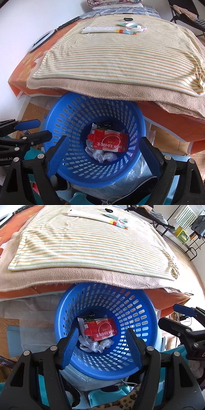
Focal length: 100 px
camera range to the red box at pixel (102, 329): 36.4 centimetres
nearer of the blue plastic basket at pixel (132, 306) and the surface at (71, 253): The surface at (71, 253)
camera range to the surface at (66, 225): 16.7 centimetres
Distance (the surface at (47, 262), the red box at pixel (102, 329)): 29.8 centimetres
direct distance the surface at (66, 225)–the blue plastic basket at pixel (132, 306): 30.4 centimetres
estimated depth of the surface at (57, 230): 15.2 centimetres
